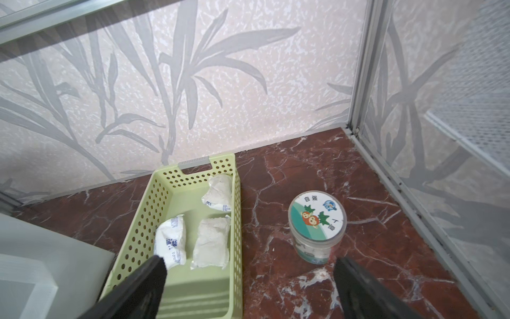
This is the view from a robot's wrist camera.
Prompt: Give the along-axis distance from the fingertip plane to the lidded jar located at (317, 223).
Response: Roughly 0.138 m ahead of the tips.

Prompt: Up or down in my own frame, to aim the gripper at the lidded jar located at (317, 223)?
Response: It's down in the gripper's frame.

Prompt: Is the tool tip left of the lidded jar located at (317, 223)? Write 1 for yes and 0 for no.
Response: 1

